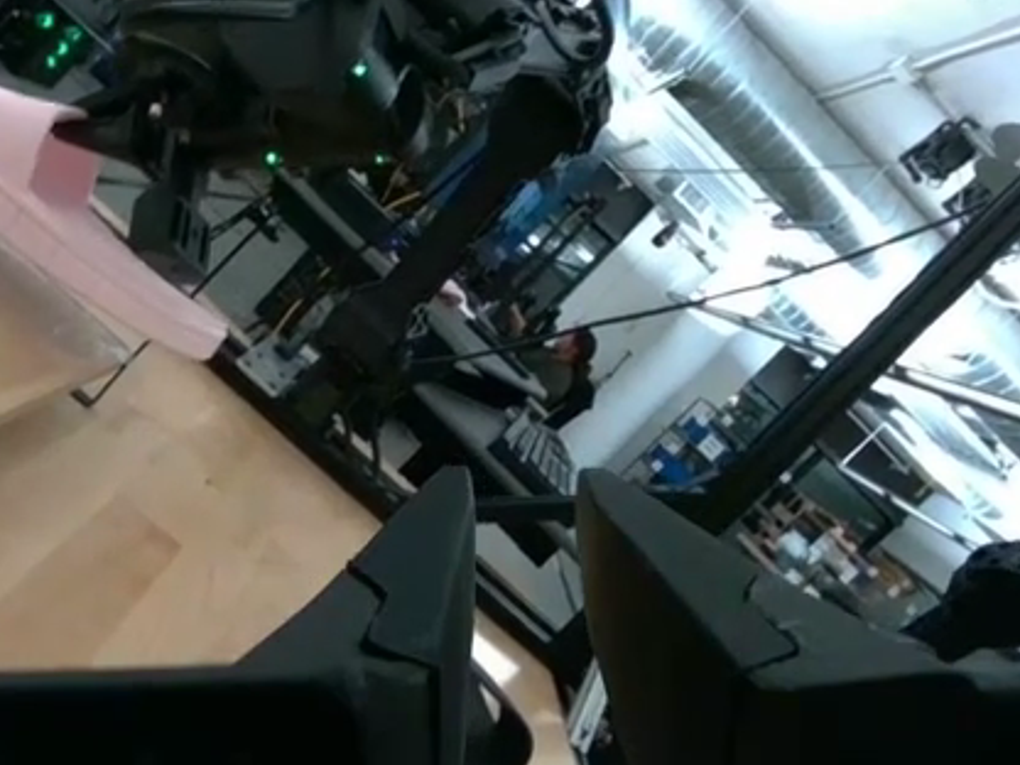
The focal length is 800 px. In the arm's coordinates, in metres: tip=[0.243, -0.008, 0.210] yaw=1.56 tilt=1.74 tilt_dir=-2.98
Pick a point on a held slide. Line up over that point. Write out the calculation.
Held slide: pixel (6, 177)
Spot straight below the gripper: below the image
Error right in the image ≈ -0.238 m
Error up in the image ≈ 0.322 m
Image right, in the arm's axes = (cos(yaw), sin(yaw)) = (cos(1.56), sin(1.56)) = (0.011, 1.000)
Image up, in the arm's axes = (-sin(yaw), cos(yaw)) = (-1.000, 0.011)
Move = error right × image right + error up × image up = -0.238 × (0.011, 1.000) + 0.322 × (-1.000, 0.011) = (-0.325, -0.234) m
New position = tip + move = (0.243, -0.008) + (-0.325, -0.234) = (-0.082, -0.242) m
Length of the move = √((-0.325)² + (-0.234)²) = 0.400 m
Lined up already (within 0.02 m)? 0.400 ≥ 0.02, so no
